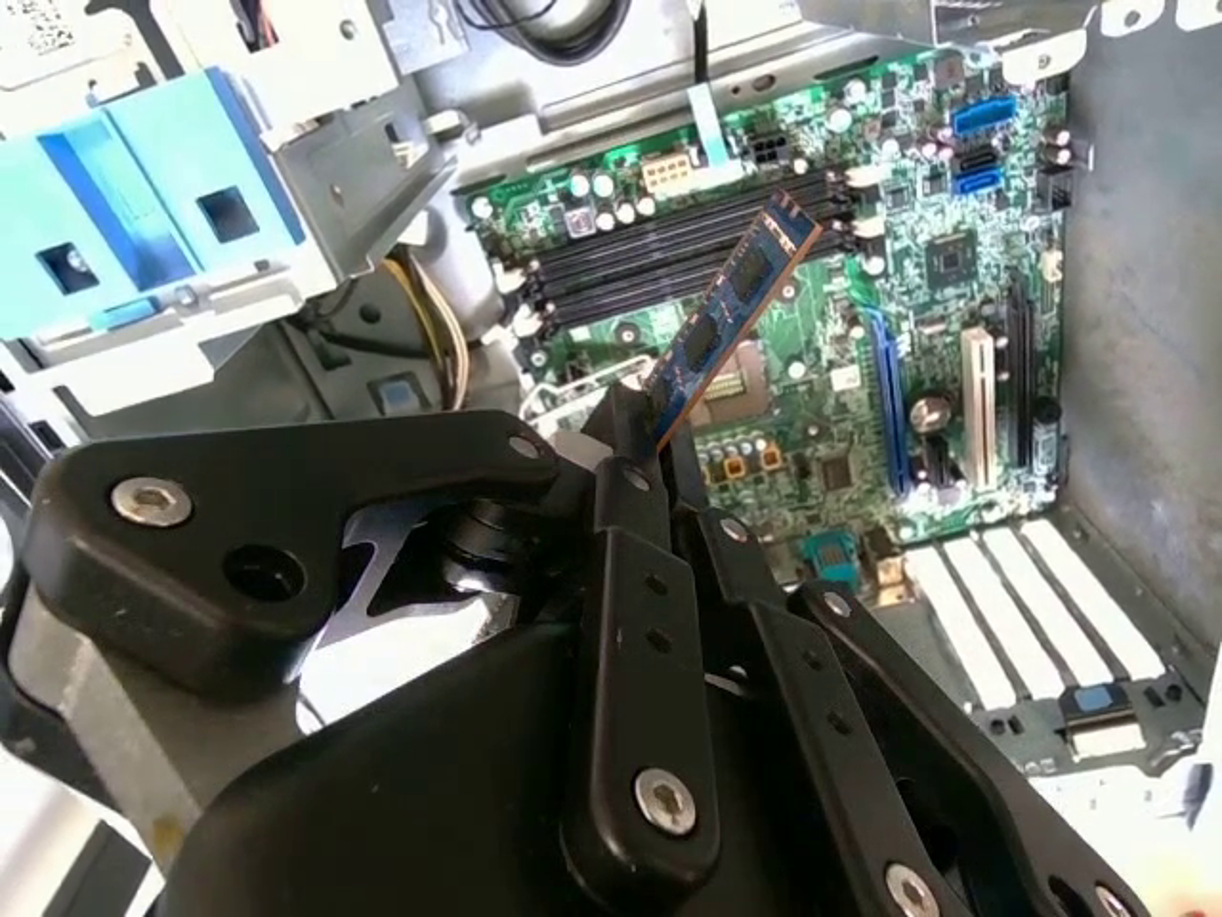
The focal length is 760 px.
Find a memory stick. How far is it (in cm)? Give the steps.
Position in the image: (736, 316)
Edge pixels: (651, 412), (800, 209)
Apparent size = sqrt((800 - 651)^2 + (412 - 209)^2) = 252 px
Actual size ≈ 4.5 cm
Distance = focal length * actual size / apparent size = 760 * 4.5 / 252 = 13.6 cm
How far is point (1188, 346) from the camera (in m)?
0.271
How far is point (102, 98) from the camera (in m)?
0.163
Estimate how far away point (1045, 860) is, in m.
0.079
